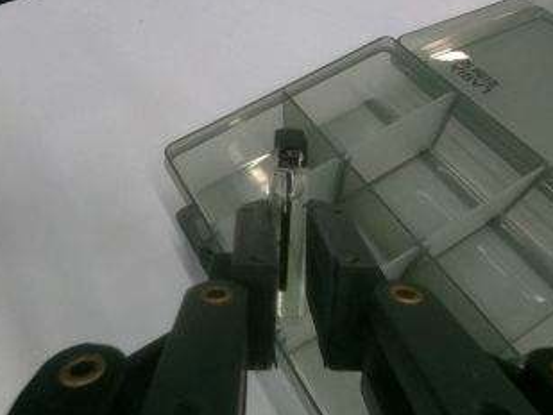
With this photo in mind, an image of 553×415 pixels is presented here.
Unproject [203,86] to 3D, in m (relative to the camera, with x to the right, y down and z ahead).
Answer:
(-0.048, -0.079, 0.251)

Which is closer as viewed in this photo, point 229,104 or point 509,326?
point 509,326

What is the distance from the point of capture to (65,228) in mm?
204

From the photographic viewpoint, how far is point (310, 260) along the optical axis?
8.7cm

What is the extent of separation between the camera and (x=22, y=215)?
0.686ft

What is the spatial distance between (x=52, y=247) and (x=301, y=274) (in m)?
0.165

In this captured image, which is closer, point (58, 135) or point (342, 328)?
point (342, 328)

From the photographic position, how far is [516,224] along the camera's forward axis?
19.2 centimetres

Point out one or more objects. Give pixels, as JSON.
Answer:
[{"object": "small glass vial", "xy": [289, 194]}]

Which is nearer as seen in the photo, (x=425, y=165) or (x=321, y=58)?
(x=425, y=165)

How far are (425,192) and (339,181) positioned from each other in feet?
0.176

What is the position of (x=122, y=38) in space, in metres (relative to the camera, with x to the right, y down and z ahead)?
(-0.113, -0.125, 0.278)

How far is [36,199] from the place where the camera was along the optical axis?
0.701ft

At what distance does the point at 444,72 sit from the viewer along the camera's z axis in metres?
0.232

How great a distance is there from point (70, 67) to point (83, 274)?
16.1 cm

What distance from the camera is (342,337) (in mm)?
75

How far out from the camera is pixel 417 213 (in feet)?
0.650

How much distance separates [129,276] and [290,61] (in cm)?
16.9
